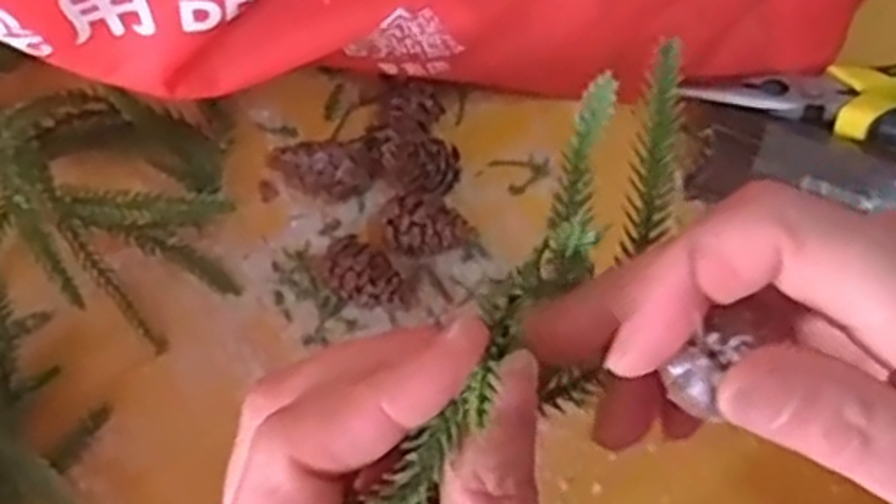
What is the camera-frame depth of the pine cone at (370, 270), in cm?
37.7
